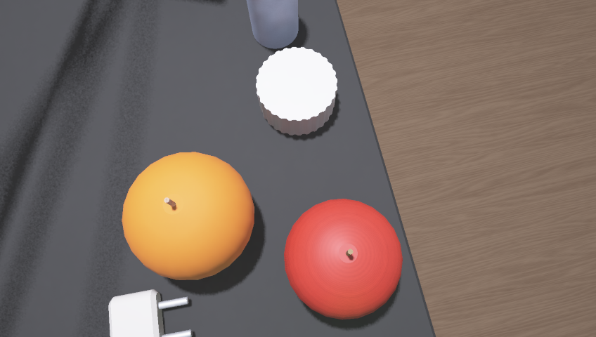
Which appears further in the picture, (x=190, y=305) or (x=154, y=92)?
(x=154, y=92)

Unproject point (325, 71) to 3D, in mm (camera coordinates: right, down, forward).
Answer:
(18, -63, 268)

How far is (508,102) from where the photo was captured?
1.058 m

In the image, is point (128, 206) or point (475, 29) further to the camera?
point (475, 29)

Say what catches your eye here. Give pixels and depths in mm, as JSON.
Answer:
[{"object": "cap", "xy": [296, 90], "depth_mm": 264}]

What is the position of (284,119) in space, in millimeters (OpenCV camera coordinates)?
(-8, -31, 262)

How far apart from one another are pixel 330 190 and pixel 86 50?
0.207 metres

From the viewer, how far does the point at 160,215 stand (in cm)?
20.3

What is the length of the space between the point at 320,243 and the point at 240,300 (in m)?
0.081

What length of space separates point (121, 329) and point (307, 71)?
0.632 feet

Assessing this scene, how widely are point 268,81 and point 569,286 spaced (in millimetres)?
976

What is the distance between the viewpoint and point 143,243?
0.206 m

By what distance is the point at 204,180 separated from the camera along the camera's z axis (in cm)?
21.2

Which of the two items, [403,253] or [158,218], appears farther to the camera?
[403,253]

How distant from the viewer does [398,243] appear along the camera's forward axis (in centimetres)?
21.8

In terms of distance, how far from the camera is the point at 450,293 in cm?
93.2

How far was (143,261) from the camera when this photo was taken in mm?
215

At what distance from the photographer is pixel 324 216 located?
215mm
